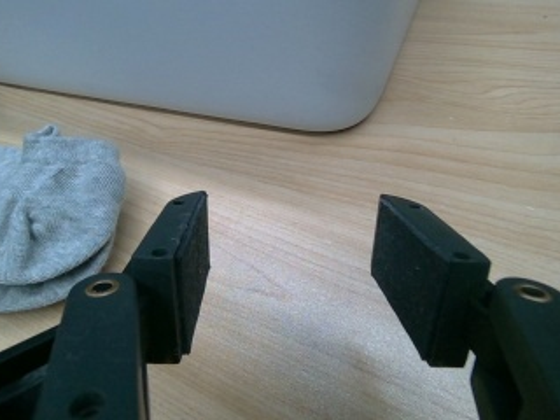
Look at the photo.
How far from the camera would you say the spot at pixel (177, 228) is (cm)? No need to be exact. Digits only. 8
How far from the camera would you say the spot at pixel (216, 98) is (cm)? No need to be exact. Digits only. 20
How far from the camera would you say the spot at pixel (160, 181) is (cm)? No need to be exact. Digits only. 18
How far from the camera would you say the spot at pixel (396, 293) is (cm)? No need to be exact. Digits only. 9
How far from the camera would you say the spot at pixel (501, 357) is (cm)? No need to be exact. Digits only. 6
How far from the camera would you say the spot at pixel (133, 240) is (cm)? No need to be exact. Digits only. 16
